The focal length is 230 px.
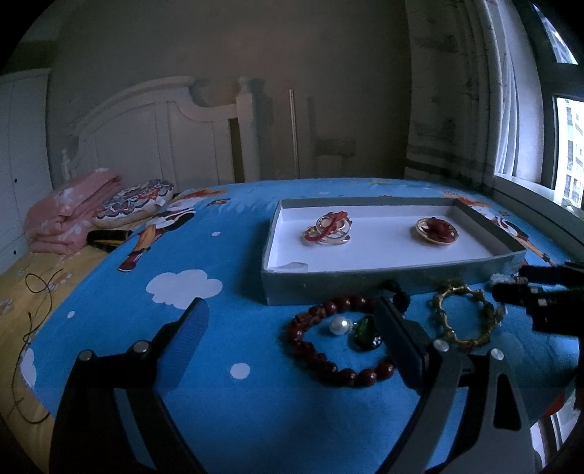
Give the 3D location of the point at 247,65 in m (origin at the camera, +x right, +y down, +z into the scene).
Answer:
(-0.201, -0.792, 0.782)

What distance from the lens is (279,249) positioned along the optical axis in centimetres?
24.9

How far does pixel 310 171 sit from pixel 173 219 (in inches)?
29.23

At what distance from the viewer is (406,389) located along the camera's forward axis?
0.321 feet

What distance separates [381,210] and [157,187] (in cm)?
76.8

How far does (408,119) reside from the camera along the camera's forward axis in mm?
831

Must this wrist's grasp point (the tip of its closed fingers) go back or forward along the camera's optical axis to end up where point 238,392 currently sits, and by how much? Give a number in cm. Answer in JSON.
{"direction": "back", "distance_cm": 2.3}

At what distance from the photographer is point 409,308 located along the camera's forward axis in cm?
15.7

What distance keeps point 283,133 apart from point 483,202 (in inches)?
32.44

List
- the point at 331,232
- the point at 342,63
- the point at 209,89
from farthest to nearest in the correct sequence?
the point at 209,89, the point at 342,63, the point at 331,232

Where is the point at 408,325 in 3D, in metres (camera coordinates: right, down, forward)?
(0.048, 0.035, 0.079)

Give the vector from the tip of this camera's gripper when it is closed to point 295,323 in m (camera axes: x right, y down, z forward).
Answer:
(0.003, 0.022, 0.017)

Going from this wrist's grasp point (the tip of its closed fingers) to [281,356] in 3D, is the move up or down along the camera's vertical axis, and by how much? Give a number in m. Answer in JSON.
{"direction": "down", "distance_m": 0.040}

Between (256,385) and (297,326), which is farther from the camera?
(297,326)

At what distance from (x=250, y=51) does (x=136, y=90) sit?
62.3 cm

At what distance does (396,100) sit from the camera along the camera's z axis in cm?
80.1

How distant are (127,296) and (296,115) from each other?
37.37 inches

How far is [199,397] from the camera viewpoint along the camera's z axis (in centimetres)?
10.2

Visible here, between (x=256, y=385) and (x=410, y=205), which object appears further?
(x=410, y=205)

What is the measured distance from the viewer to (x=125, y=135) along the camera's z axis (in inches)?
34.54

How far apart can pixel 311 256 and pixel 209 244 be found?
135mm

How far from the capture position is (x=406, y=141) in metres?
0.882

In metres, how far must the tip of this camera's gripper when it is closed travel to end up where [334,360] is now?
0.050

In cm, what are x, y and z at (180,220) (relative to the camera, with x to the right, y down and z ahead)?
(-19.5, -3.4, 36.3)

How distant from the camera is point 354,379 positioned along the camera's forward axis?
0.349 feet

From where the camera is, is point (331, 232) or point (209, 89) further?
point (209, 89)

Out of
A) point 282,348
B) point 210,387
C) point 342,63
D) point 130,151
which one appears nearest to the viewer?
point 210,387
